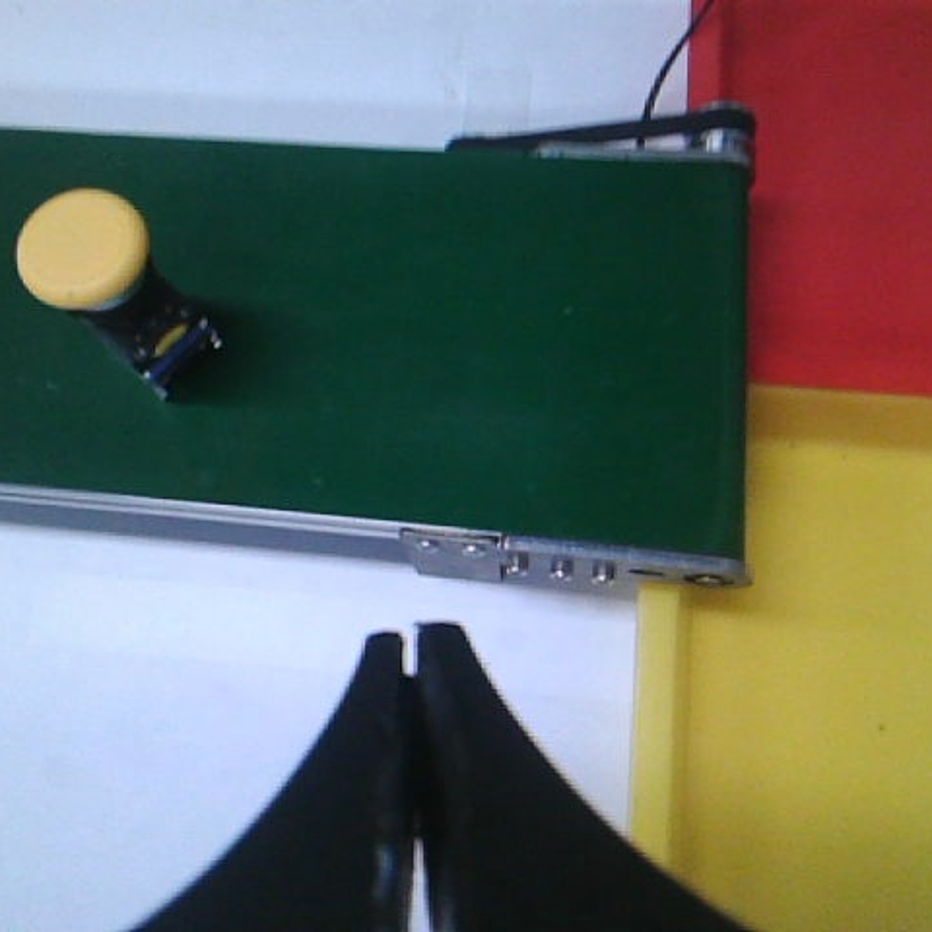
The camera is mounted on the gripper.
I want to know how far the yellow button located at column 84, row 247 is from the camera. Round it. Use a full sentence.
The yellow button located at column 84, row 247 has a depth from the camera of 27 centimeters.
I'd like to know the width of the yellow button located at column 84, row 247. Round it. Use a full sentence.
Edge to edge, the yellow button located at column 84, row 247 spans 4 centimeters.
